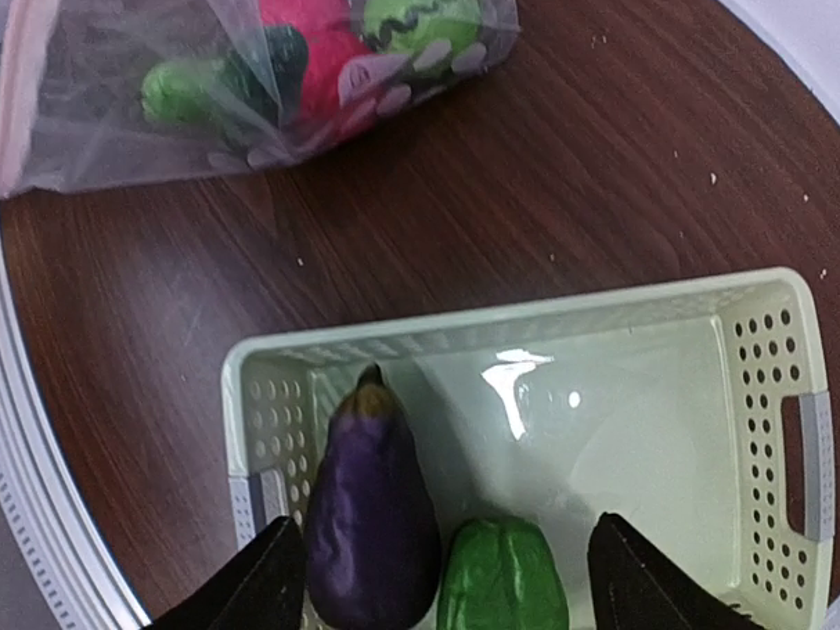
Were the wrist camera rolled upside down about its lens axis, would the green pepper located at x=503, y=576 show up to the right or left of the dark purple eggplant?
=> Left.
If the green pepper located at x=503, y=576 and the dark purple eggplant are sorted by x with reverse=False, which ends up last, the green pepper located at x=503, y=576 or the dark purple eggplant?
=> The green pepper.
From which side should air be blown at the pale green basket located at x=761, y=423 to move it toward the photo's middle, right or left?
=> Right.
